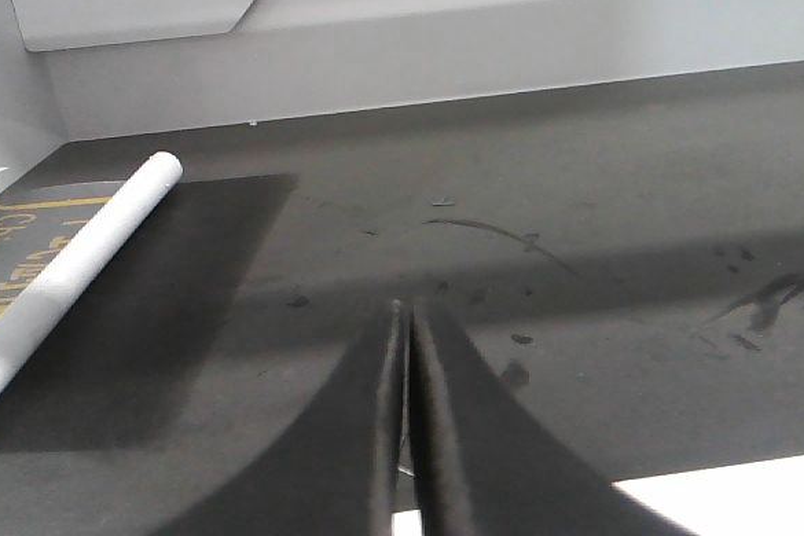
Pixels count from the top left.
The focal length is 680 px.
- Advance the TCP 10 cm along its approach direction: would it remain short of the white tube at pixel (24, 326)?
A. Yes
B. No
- A
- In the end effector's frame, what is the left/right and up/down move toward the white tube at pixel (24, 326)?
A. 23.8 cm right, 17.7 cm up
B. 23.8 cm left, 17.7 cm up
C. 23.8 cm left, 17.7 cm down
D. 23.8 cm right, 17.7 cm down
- C
